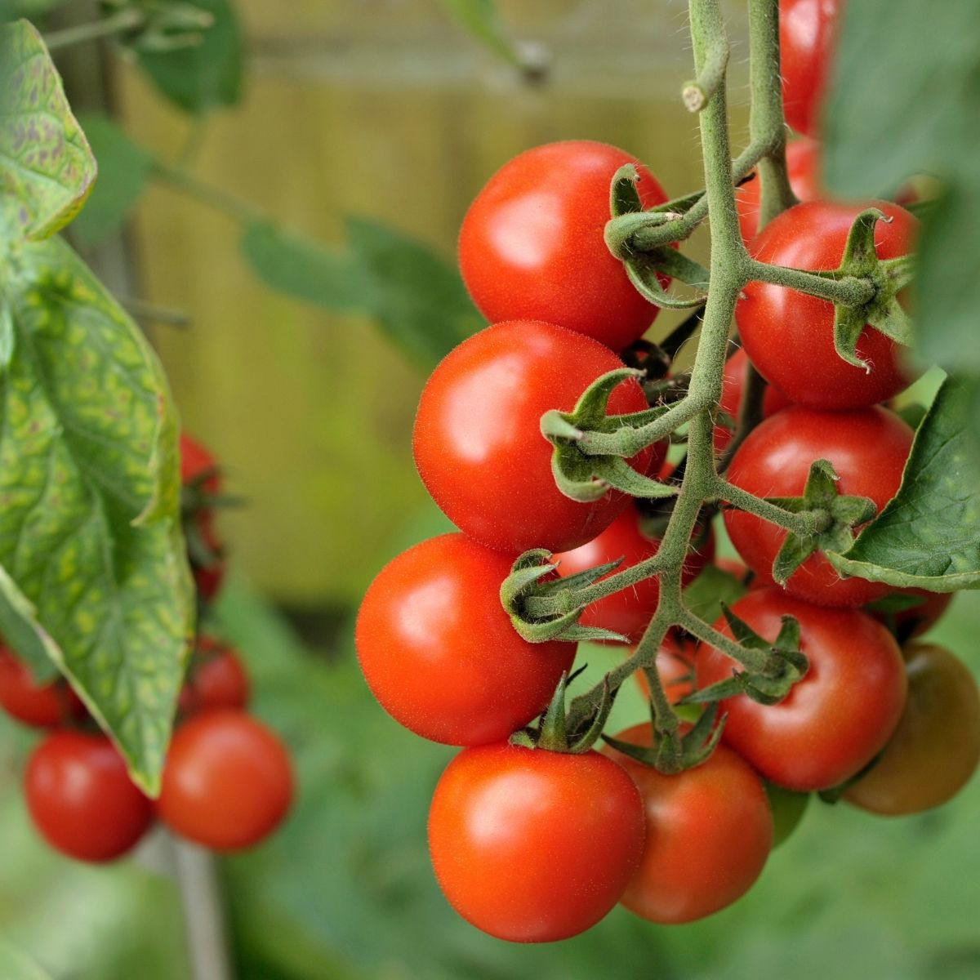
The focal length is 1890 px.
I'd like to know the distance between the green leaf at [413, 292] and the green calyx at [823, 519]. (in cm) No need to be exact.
From the green leaf at [413, 292] to the green calyx at [823, 519] it is 20 centimetres.

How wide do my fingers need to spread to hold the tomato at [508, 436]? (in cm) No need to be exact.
Edge to edge, the tomato at [508, 436] spans 3 centimetres.

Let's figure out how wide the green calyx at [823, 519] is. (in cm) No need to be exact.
The true width of the green calyx at [823, 519] is 2 centimetres.

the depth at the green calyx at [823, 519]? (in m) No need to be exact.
The depth of the green calyx at [823, 519] is 0.29 metres.

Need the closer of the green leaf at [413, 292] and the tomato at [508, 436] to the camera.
Between the green leaf at [413, 292] and the tomato at [508, 436], the one more in the foreground is the tomato.

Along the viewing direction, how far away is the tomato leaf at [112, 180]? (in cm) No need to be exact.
From the viewpoint of this photo, the tomato leaf at [112, 180] is 46 centimetres away.

